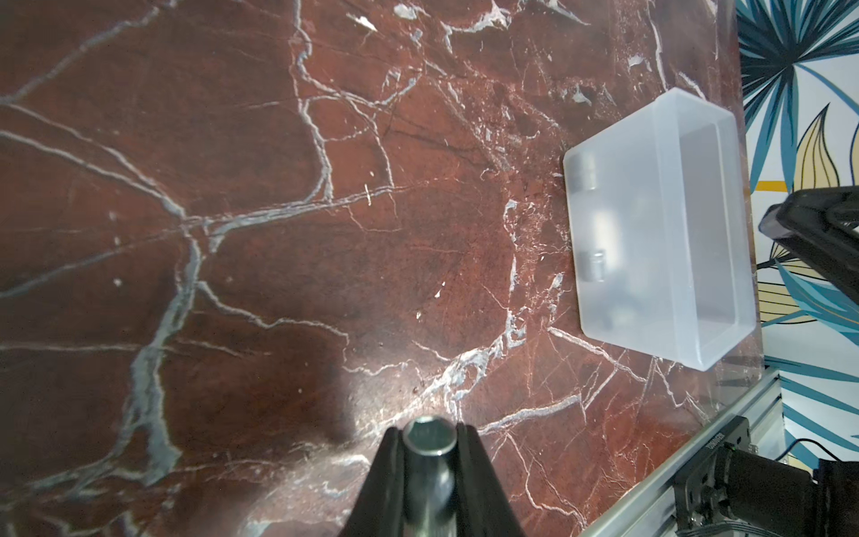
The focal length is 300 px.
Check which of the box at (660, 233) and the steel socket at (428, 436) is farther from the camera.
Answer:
The box.
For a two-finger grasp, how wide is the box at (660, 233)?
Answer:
Roughly 125 mm.
